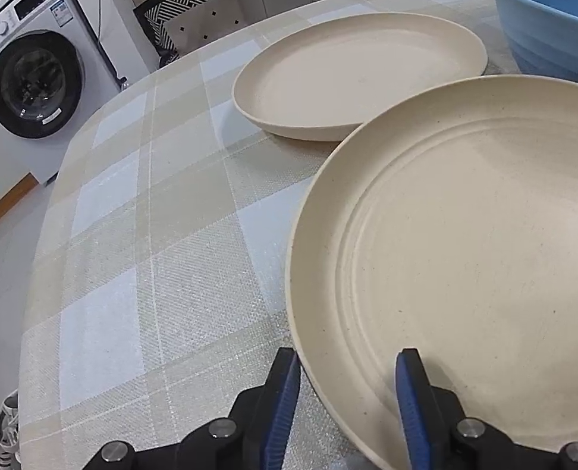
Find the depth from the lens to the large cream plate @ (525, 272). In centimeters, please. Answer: 13.3 cm, roughly.
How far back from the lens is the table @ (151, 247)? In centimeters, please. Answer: Roughly 23.6 cm from the viewpoint.
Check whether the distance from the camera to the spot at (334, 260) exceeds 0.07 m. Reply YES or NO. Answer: YES.
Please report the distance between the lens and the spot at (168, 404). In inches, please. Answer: Approximately 6.3 in.
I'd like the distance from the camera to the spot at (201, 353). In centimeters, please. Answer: I'd say 17.2 cm.
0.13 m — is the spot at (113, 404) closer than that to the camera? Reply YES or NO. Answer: NO.
